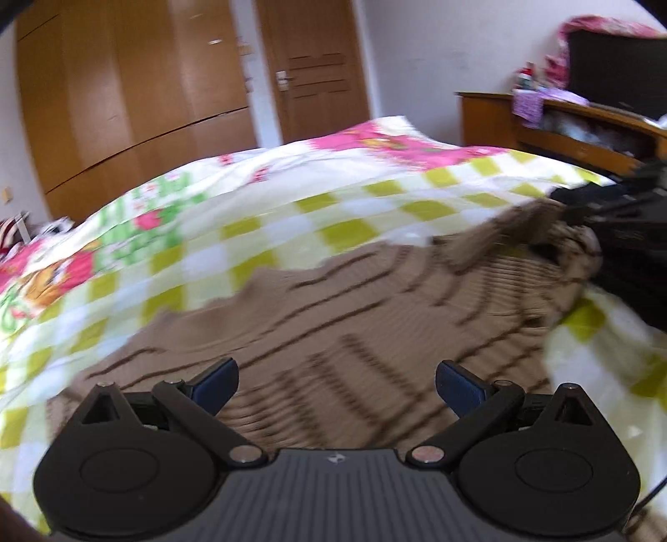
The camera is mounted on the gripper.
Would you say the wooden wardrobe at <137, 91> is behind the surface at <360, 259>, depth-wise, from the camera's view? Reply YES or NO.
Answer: YES
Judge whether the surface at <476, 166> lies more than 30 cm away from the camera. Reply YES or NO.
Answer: YES
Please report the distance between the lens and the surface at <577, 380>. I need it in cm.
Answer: 14.7
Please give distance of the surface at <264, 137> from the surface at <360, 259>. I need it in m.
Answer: 2.475
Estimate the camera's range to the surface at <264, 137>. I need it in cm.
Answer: 233.6
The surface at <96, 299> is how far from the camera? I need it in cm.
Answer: 31.5
